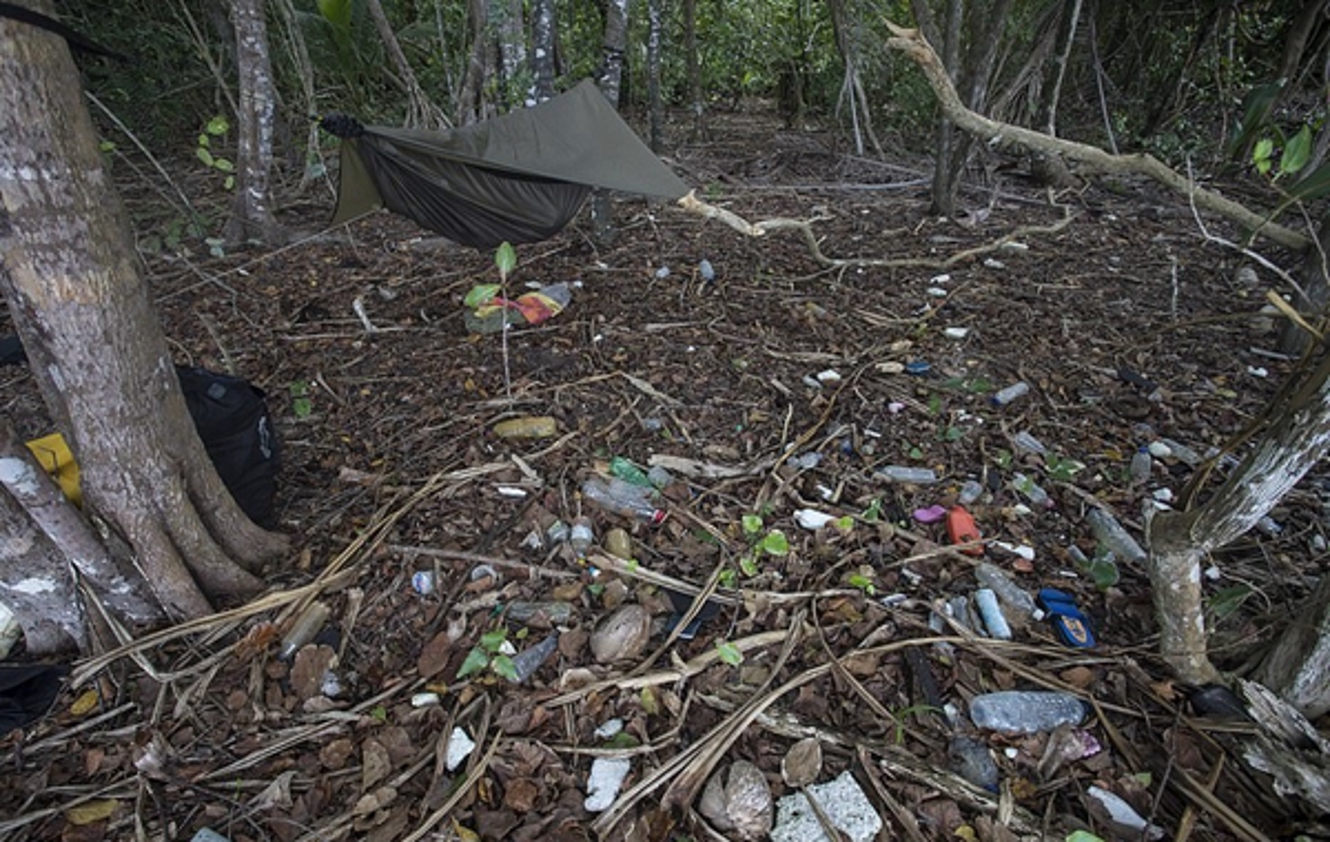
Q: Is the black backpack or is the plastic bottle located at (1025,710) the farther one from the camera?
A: black backpack
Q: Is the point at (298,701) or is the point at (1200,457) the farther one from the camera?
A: point at (1200,457)
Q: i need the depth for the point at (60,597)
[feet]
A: 5.7
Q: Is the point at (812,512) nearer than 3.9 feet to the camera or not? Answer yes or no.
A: No.
